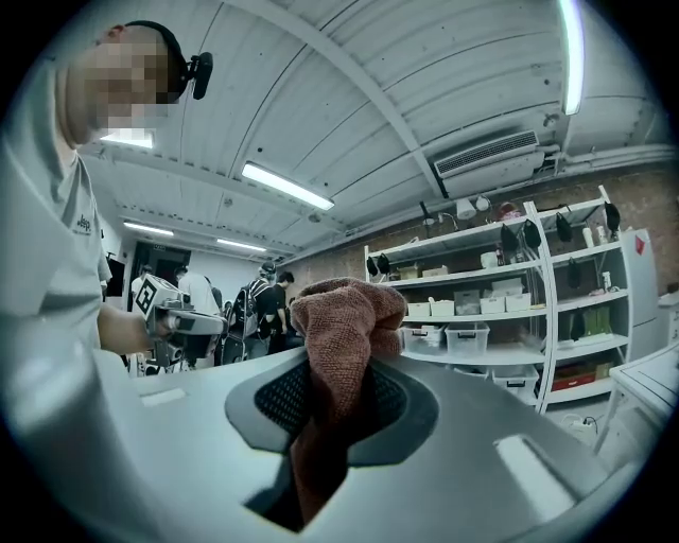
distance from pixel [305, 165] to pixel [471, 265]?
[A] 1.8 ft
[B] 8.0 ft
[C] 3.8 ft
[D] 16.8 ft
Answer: [B] 8.0 ft
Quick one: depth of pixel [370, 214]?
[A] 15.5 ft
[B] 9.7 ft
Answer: [B] 9.7 ft
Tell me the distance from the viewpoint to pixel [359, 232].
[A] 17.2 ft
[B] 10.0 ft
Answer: [B] 10.0 ft
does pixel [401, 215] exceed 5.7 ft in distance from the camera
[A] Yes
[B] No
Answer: [A] Yes
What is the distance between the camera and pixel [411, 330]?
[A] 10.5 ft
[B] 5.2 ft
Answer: [B] 5.2 ft
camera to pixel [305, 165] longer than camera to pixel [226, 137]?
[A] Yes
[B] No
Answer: [A] Yes
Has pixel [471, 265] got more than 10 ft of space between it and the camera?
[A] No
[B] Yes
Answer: [A] No
